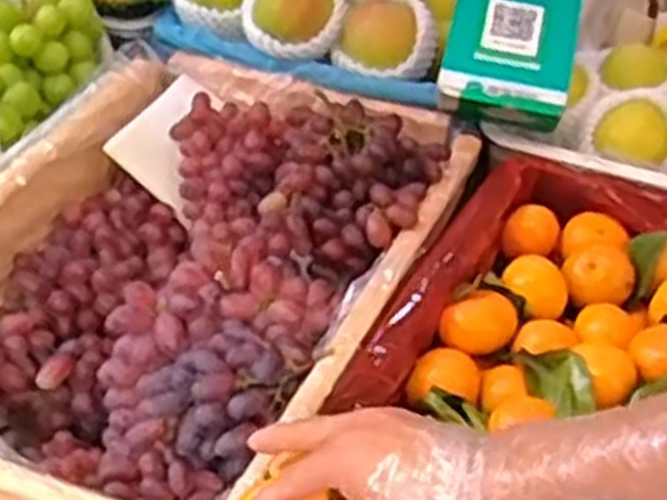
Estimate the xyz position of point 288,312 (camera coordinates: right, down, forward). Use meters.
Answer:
(-0.033, 0.046, 0.807)

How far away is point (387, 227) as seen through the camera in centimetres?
84.7

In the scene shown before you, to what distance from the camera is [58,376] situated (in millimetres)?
844

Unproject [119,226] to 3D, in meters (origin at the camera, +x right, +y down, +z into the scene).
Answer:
(-0.183, -0.021, 0.943)

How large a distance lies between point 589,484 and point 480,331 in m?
0.313

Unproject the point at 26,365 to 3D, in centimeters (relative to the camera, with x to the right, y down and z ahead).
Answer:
(-23.6, 8.9, 85.4)

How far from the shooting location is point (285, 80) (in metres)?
1.011

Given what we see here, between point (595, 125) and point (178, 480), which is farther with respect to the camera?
point (595, 125)

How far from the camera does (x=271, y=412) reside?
29.34 inches

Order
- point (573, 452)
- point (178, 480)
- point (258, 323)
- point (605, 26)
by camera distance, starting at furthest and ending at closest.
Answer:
point (605, 26), point (258, 323), point (178, 480), point (573, 452)

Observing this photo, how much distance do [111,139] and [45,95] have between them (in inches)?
4.31

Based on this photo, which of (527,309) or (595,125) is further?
(595,125)

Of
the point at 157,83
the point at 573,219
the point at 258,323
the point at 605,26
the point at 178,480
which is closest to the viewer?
the point at 178,480

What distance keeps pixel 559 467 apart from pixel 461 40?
523 mm

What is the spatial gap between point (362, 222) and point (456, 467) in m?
0.316

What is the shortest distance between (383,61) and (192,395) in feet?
1.284

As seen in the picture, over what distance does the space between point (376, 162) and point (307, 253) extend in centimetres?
9.1

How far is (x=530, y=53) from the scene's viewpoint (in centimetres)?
94.8

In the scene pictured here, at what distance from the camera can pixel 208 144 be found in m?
0.969

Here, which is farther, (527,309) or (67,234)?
(67,234)

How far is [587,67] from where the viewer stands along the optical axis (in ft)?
3.264

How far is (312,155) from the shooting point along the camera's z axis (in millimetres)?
867

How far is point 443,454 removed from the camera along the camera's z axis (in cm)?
56.9
